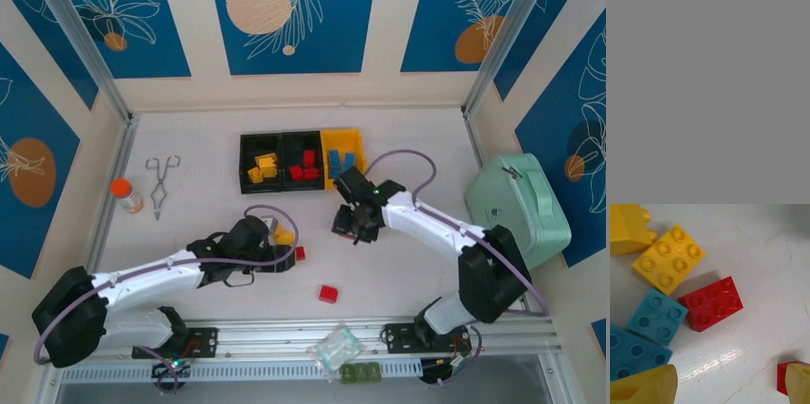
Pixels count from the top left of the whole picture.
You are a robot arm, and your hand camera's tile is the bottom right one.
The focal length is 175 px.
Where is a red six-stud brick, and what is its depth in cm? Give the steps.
Location: (711, 303)
Endpoints: (704, 287), (718, 321)
Size in the image = √((718 − 704)² + (321 − 287)²) = 37 px
Actual size ≈ 3.1 cm
Distance from the camera = focal length × actual size / size in the image = 175 × 3.1 / 37 = 14.7 cm
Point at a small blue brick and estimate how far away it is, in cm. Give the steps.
Location: (656, 316)
Endpoints: (646, 336), (670, 298)
Size in the image = √((670 − 646)² + (336 − 298)²) = 45 px
Actual size ≈ 3.1 cm
Distance from the camera = focal length × actual size / size in the image = 175 × 3.1 / 45 = 12.1 cm
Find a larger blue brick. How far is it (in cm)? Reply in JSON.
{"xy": [617, 353], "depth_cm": 11.0}
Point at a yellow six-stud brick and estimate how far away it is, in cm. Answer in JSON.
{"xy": [669, 257], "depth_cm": 12.8}
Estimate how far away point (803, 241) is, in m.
0.238
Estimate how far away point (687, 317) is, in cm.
15.1
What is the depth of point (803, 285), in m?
0.235
